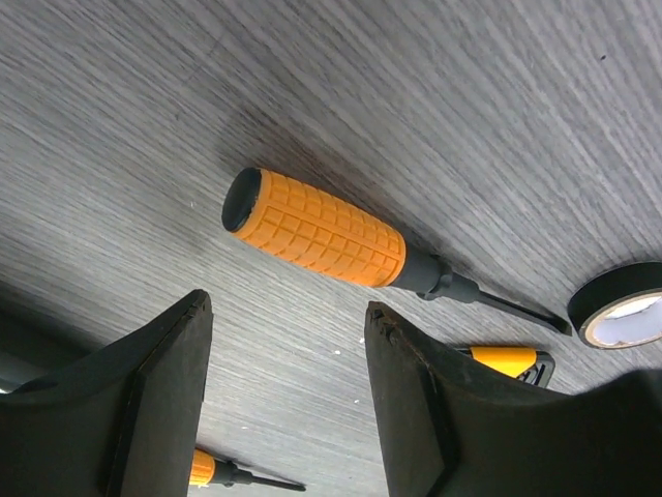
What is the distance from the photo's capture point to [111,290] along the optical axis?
0.534 feet

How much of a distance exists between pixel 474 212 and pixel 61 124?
123mm

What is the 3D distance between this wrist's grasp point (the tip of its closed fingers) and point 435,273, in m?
0.050

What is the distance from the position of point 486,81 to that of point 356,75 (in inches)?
1.28

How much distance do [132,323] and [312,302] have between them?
7.6 cm

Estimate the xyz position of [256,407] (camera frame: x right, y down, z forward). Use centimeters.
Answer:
(-4.2, 8.9, 24.7)

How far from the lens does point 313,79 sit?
0.109 m

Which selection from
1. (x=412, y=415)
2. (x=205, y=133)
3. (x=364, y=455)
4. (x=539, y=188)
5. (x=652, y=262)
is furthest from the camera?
(x=364, y=455)

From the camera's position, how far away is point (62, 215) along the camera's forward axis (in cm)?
13.4

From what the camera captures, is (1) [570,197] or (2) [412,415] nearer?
(2) [412,415]

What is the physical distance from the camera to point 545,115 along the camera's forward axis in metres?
0.122

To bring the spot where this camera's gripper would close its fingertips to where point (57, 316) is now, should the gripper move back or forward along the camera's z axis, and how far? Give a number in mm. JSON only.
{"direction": "forward", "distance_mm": 24}

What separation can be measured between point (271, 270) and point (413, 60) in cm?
8.5

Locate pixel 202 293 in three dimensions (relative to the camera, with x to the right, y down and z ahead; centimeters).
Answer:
(-4.2, 1.5, 14.2)

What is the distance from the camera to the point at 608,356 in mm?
225

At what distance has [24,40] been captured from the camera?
3.76 inches

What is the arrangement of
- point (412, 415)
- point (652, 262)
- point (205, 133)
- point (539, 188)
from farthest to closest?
point (652, 262)
point (539, 188)
point (205, 133)
point (412, 415)

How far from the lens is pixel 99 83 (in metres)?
0.104

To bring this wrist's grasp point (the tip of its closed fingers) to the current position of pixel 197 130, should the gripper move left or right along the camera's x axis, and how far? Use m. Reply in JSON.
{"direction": "left", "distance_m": 0.021}

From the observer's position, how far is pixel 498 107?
11.9 cm

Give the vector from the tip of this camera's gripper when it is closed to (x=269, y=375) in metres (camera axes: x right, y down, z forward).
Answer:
(-0.016, 0.044, 0.071)

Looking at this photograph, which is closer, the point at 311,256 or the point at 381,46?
the point at 381,46

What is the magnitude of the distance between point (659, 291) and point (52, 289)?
0.220 m

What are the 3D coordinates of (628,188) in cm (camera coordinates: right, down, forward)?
(9.1, -1.8, 14.4)

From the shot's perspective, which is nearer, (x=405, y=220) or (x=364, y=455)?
(x=405, y=220)

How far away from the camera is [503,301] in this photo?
6.94 inches

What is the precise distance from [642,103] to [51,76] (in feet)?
0.490
